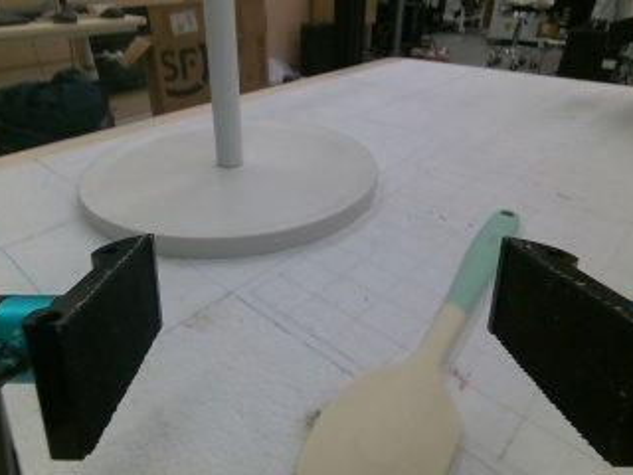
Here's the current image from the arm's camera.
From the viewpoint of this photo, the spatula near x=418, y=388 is 16 centimeters away.
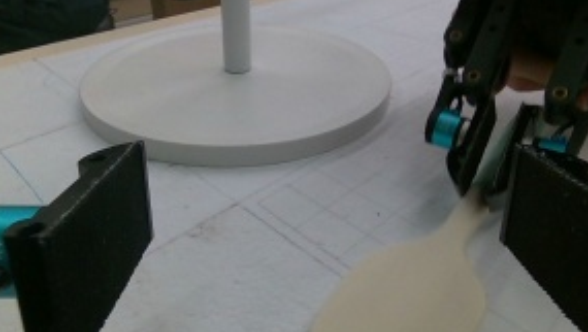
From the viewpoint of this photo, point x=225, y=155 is 23 centimeters away.
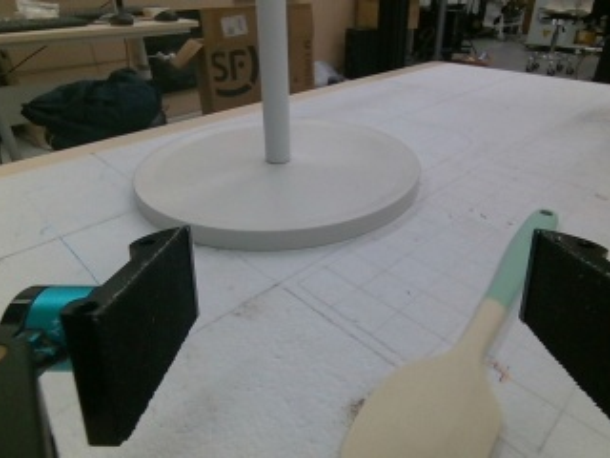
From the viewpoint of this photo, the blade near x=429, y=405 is 14 centimeters away.
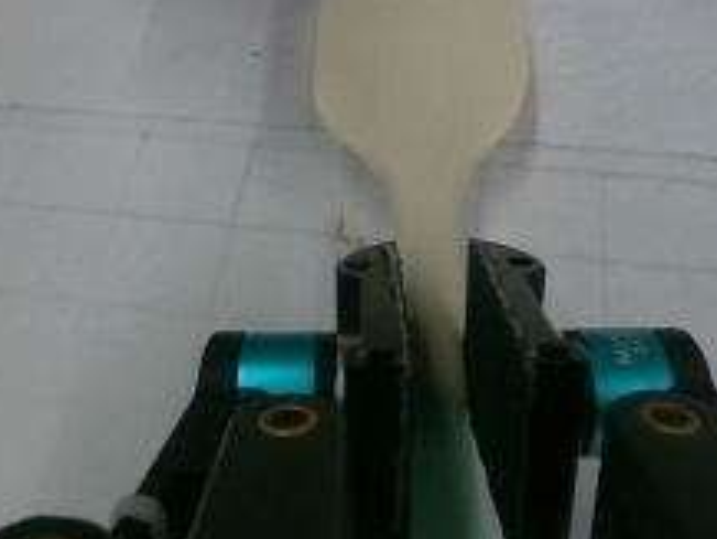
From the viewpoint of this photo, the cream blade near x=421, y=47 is 15 centimeters away.
